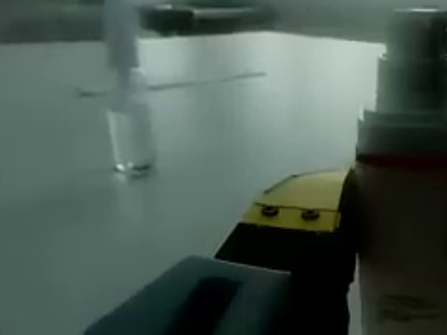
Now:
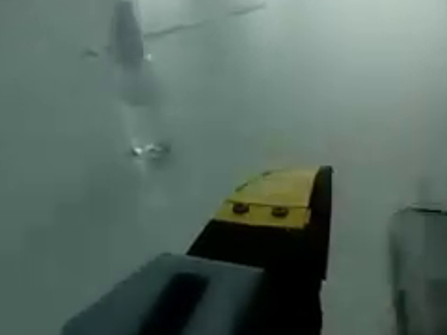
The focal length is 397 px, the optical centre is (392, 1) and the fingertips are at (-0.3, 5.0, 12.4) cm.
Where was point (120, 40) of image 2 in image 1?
[115, 47]
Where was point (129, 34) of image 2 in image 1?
[125, 44]
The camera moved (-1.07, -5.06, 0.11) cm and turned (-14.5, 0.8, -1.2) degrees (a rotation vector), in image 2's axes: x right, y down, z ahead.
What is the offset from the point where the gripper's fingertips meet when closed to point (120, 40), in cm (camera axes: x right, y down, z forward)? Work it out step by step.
In image 1: (115, 47)
Lens distortion: noticeable, but triangulation still works here
Without the rotation = (115, 47) rotated by (14.5, -0.8, 1.2) degrees = (105, -60)
Parallax in y = -60 − 40 = -100 px
Pixels from centre = -60 − 1 = -61 px
Depth = (focal length × move down − pixels from centre × move ahead) / parallax = (397 × (-5.06) − (-61) × 0.11) / (-100) = (-2008.82 − (-6.71)) / (-100) = -2002.11 / (-100) = 20.0 cm
Right of the camera ≈ -16.7 cm
Down from the camera ≈ 2.4 cm
From the fingertips = (right, down, depth) − fingertips = (-16.7, 2.4, 20.0) − (-0.3, 5.0, 12.4) = (-16.4, -2.6, 7.6) cm
If I closed now, would that point be between the fingertips? no
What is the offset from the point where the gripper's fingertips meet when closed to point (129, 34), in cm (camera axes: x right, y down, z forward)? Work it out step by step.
In image 1: (125, 44)
Lens distortion: noticeable, but triangulation still works here
Without the rotation = (125, 44) rotated by (14.5, -0.8, 1.2) degrees = (115, -63)
Parallax in y = -63 − 34 = -97 px
Pixels from centre = -63 − 1 = -64 px
Depth = (focal length × move down − pixels from centre × move ahead) / parallax = (397 × (-5.06) − (-64) × 0.11) / (-97) = (-2008.82 − (-7.04)) / (-97) = -2001.78 / (-97) = 20.6 cm
Right of the camera ≈ -16.4 cm
Down from the camera ≈ 2.1 cm
From the fingertips = (right, down, depth) − fingertips = (-16.4, 2.1, 20.6) − (-0.3, 5.0, 12.4) = (-16.1, -2.9, 8.2) cm
If I closed now, would that point be between the fingertips? no
